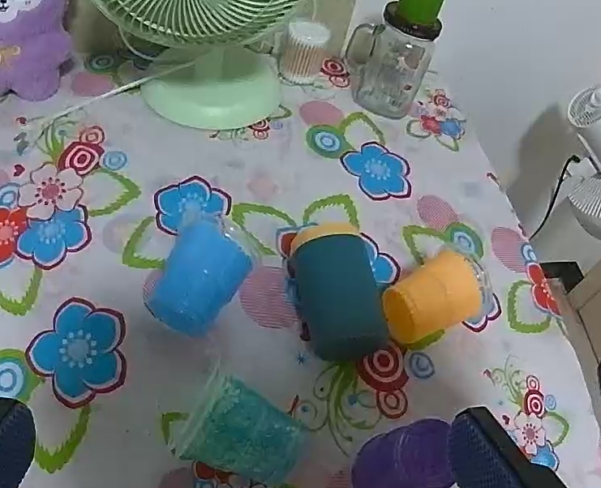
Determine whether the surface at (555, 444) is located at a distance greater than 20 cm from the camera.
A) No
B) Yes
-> B
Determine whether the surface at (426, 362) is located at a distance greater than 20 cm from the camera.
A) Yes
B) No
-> A
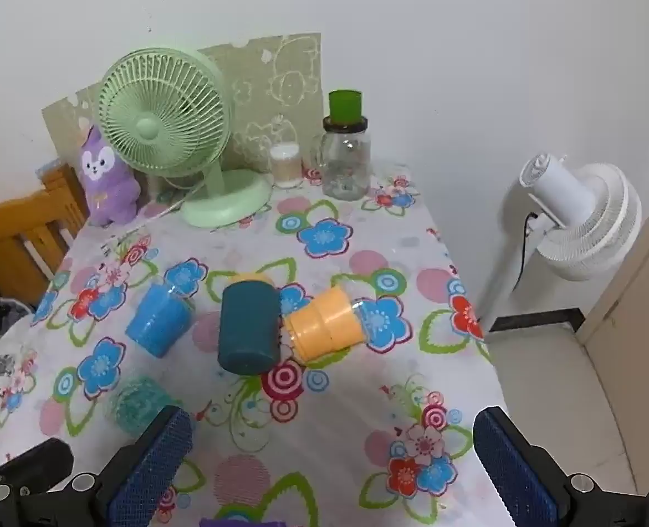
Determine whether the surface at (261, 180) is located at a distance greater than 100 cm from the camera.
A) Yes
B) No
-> B
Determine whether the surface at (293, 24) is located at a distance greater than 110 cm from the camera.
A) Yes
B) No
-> B
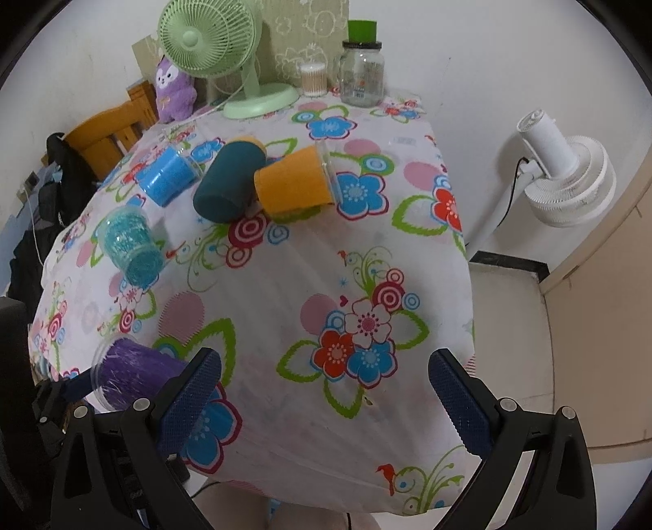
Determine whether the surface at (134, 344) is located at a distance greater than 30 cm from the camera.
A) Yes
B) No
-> B
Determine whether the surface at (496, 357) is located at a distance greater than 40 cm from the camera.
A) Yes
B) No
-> A
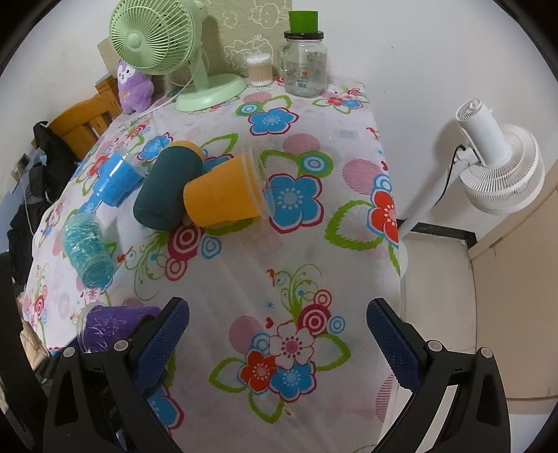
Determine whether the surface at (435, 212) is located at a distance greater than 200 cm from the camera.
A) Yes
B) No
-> B
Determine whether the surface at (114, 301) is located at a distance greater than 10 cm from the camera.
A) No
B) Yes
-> B
